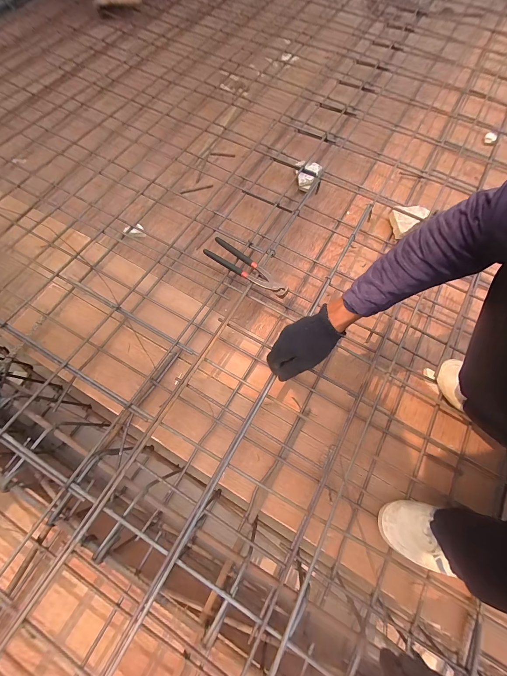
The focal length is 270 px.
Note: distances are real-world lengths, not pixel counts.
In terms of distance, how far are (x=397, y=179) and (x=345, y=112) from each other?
0.968ft

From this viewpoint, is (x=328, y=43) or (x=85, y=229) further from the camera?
(x=328, y=43)

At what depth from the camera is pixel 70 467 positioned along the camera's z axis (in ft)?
2.365

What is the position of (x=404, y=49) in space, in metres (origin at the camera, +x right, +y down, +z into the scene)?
(0.588, -1.121, 1.067)

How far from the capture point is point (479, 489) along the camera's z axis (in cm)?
52.0

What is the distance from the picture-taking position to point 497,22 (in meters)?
1.228

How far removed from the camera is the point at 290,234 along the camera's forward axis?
737 mm

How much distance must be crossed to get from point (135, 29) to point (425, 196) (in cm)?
131.7

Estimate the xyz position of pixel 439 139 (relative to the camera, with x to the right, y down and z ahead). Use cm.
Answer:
(59.7, -63.9, 88.4)

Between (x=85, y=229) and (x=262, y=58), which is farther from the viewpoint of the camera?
(x=262, y=58)

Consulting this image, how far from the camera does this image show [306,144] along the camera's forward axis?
2.752 ft

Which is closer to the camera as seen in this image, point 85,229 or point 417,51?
point 85,229

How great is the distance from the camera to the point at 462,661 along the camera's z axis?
437 mm

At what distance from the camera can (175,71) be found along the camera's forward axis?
1001 millimetres

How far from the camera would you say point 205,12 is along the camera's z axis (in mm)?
1186

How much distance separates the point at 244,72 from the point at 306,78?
8.64 inches

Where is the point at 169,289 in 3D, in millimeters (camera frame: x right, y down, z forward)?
(-204, -119, 671)

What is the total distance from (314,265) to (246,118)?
57.5 centimetres

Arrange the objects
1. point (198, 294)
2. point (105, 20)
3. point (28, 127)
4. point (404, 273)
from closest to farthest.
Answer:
1. point (404, 273)
2. point (198, 294)
3. point (28, 127)
4. point (105, 20)

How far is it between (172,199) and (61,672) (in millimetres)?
973

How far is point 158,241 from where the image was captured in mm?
710

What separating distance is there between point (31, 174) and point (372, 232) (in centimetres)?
98.1

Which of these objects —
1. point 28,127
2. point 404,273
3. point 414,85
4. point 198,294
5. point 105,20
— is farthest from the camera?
point 105,20
